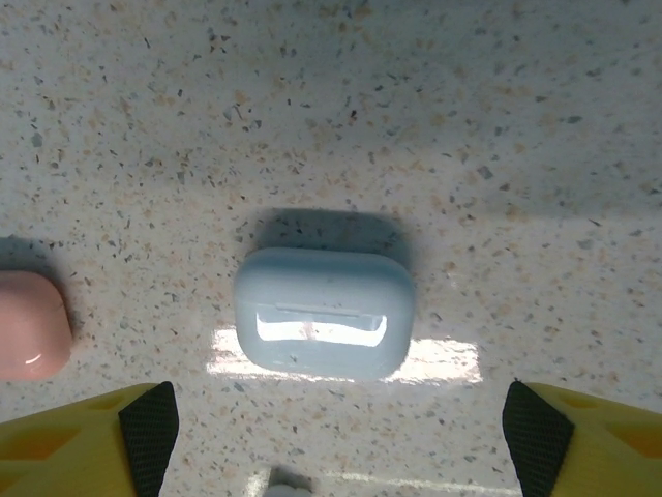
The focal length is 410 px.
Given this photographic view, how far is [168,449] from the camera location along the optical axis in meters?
0.09

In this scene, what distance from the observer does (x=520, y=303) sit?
5.42 inches

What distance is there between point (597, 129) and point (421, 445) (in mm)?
129

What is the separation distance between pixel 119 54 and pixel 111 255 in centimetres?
7.1

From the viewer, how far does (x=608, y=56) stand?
4.39 inches

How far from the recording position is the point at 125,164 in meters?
0.14

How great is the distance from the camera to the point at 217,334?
0.519 ft

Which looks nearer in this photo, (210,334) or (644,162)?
(644,162)

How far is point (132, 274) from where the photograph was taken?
155 mm

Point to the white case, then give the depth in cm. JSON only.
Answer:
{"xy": [324, 314], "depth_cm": 12.6}

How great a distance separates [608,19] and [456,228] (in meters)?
0.07

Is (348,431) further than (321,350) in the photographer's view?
Yes

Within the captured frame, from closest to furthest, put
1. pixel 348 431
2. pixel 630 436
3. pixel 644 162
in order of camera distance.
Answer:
1. pixel 630 436
2. pixel 644 162
3. pixel 348 431

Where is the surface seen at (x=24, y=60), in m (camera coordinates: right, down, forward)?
(-0.103, -0.064, 0.134)

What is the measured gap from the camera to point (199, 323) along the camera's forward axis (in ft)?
0.52

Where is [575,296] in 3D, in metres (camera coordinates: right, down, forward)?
(0.081, 0.015, 0.134)

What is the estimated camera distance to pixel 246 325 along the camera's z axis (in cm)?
13.1

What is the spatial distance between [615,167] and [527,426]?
0.09 m
